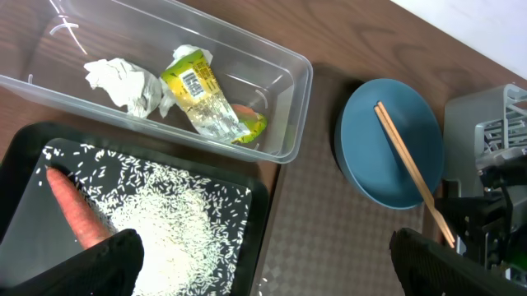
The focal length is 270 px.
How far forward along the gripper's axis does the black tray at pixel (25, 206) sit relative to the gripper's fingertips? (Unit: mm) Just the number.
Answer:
155
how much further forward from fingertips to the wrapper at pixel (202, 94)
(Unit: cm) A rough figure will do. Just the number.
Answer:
24
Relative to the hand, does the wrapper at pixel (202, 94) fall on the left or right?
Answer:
left
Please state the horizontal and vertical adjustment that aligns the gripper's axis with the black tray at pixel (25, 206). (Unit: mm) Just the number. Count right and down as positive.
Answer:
-256, 108
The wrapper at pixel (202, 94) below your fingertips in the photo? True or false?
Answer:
false
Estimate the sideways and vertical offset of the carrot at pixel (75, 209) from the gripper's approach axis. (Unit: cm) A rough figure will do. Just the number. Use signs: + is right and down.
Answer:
-20, 11
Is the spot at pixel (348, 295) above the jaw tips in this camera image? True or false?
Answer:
false
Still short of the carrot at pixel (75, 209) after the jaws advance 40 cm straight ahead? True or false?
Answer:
false
